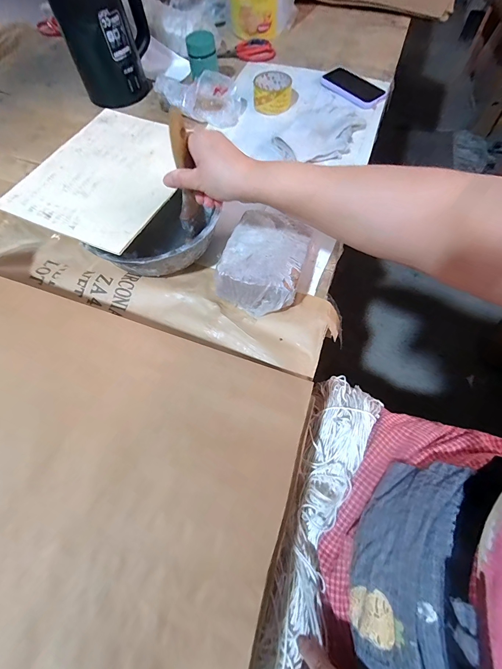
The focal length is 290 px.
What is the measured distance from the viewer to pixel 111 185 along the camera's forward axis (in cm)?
45.6

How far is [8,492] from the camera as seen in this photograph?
27.3 centimetres

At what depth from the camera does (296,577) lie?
38.1 centimetres

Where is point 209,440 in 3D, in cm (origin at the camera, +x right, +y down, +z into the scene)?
(-4.7, 11.9, 33.0)

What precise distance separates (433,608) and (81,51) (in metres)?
1.05

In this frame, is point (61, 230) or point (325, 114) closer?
point (61, 230)

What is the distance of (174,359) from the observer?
35.6 centimetres

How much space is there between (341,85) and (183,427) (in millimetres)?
853

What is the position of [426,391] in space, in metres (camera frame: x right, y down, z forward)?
(0.625, 0.204, 1.046)

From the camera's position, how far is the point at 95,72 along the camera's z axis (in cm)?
65.9

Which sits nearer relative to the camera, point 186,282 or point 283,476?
point 283,476

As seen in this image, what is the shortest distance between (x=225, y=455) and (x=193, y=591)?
119 mm

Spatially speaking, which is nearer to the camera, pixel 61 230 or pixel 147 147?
pixel 61 230

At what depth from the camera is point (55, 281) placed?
1.537ft

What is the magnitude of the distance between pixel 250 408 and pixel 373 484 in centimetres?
19.8

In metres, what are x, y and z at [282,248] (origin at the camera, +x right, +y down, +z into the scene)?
(0.045, -0.123, 0.419)

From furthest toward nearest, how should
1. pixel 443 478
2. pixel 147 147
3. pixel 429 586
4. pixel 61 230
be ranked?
pixel 147 147
pixel 61 230
pixel 443 478
pixel 429 586

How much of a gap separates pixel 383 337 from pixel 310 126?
81.3cm

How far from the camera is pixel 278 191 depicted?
1.030 ft

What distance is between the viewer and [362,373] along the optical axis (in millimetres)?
1109

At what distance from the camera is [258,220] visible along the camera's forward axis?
449 mm

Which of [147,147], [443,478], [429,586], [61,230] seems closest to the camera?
[429,586]

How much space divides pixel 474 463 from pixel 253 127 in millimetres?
746
